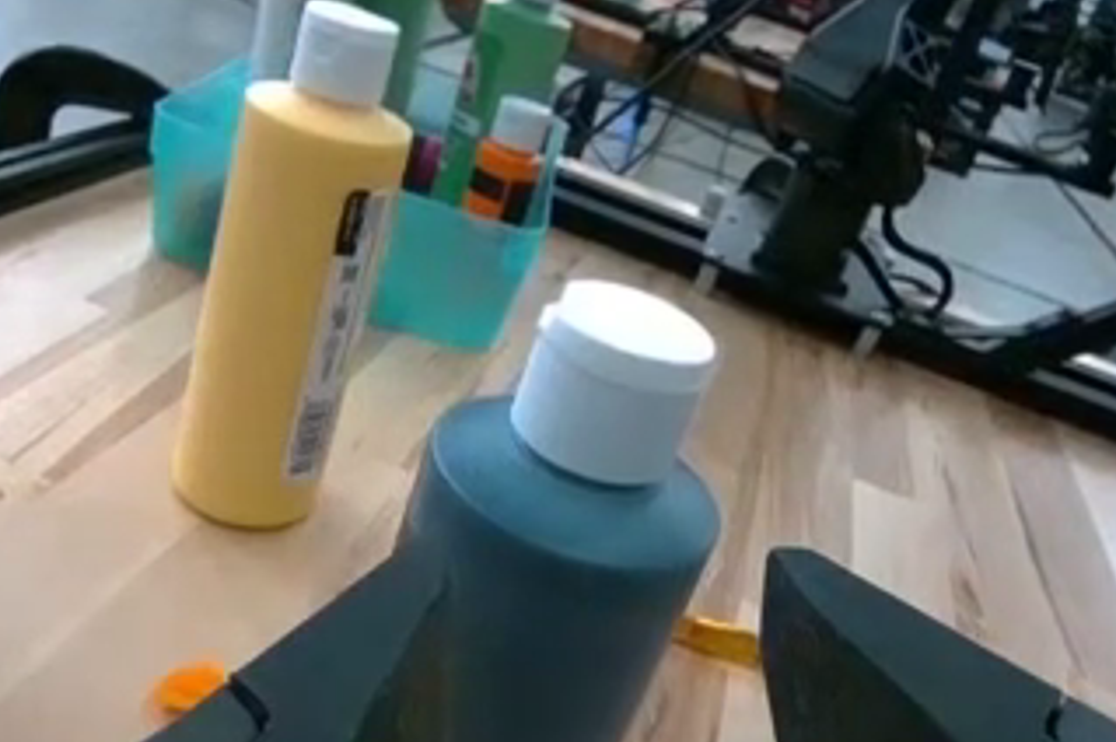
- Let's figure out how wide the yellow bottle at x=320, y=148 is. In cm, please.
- roughly 4.8 cm
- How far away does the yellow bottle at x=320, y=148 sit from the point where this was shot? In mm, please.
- Its depth is about 328 mm.
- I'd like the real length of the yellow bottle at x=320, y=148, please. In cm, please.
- 17.3 cm end to end.
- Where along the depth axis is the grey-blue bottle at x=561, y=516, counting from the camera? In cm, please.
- 16.8 cm or so.
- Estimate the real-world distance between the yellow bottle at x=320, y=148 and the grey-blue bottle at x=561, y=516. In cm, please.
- Around 19.5 cm.
